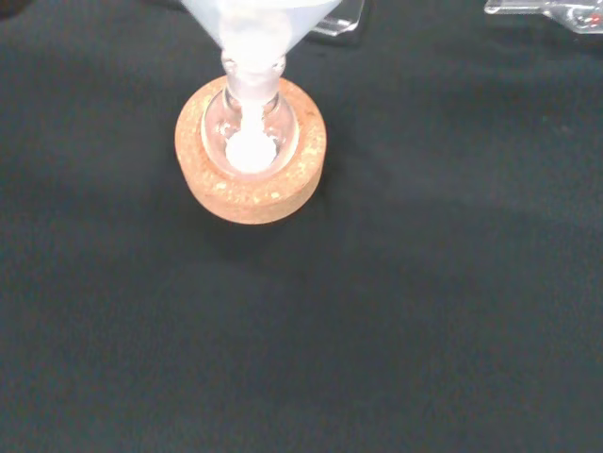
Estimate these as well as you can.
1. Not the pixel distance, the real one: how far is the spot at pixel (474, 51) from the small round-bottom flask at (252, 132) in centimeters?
16.7
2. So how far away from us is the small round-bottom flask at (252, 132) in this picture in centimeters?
27.9
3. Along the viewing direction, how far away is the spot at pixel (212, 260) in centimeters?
30.6
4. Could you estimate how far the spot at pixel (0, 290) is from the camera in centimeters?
29.5
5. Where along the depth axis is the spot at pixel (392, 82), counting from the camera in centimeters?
35.0
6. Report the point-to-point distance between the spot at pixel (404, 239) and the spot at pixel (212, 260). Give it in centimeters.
10.5
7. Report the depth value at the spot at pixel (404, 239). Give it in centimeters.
31.6
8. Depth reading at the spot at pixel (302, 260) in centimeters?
30.9
